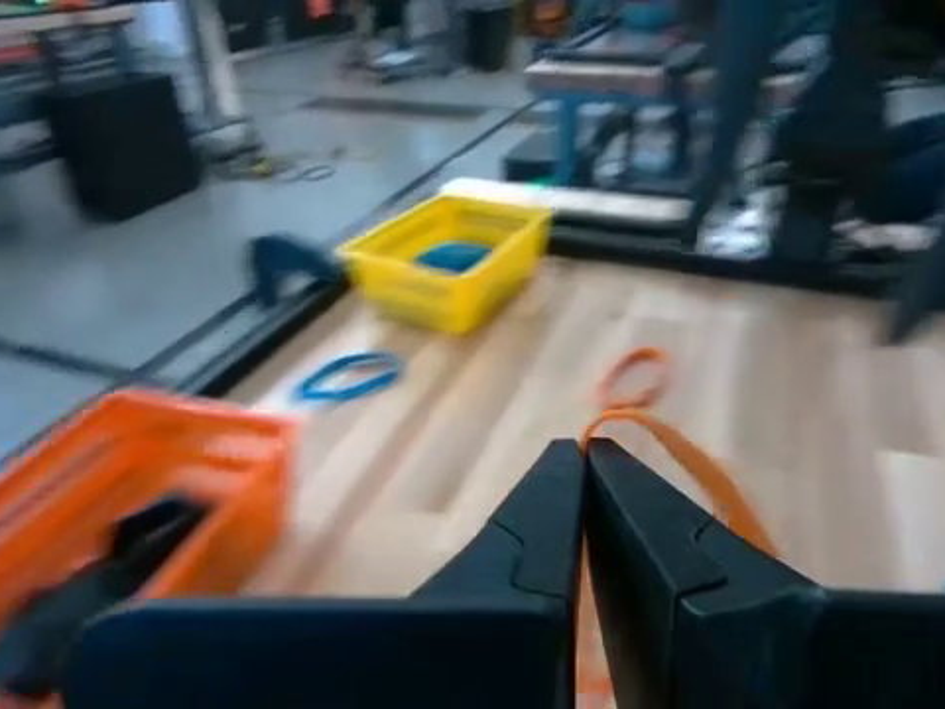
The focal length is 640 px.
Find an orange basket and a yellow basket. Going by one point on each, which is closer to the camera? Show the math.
Orange basket: at (154, 444), depth ≈ 33.7 cm
Yellow basket: at (441, 302), depth ≈ 46.8 cm
Compare the depths: 33.7 < 46.8
Answer: orange basket
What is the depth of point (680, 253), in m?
0.57
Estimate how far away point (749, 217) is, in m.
0.62
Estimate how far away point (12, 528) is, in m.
0.28
